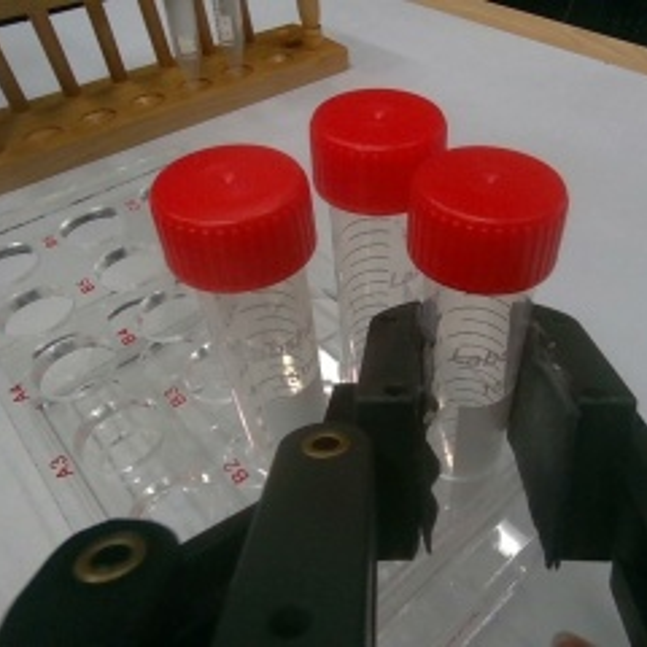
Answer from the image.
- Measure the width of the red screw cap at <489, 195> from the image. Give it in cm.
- Around 1.6 cm.
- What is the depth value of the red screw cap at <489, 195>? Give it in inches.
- Around 2.4 in.
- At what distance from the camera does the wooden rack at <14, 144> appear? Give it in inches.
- Around 12.2 in.
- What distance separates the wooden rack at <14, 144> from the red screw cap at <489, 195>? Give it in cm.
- Around 34.2 cm.
